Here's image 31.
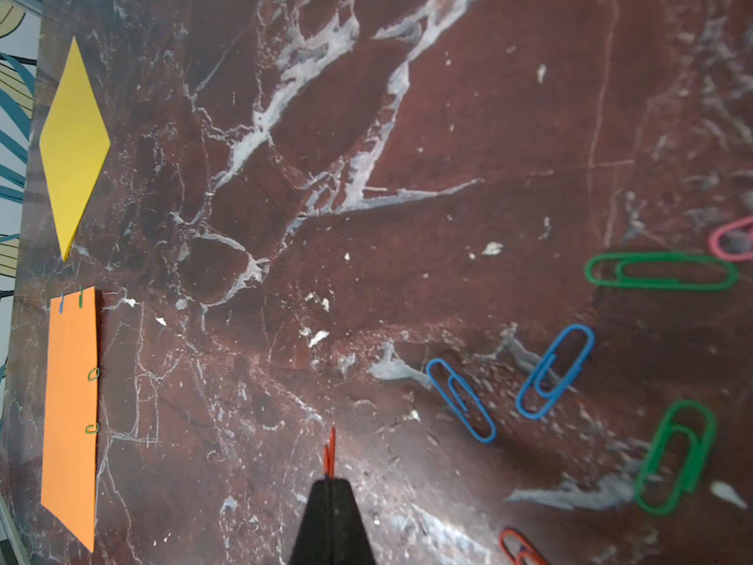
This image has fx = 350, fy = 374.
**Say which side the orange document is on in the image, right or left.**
Left

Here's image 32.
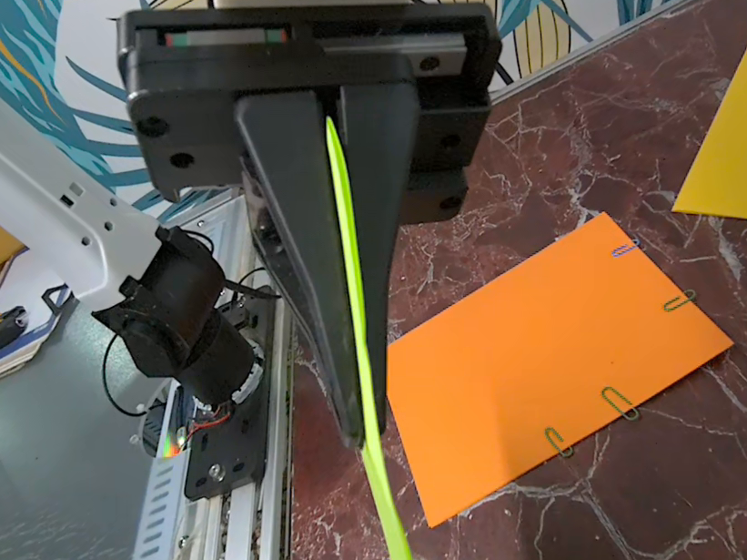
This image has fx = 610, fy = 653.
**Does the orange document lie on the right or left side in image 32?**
Right

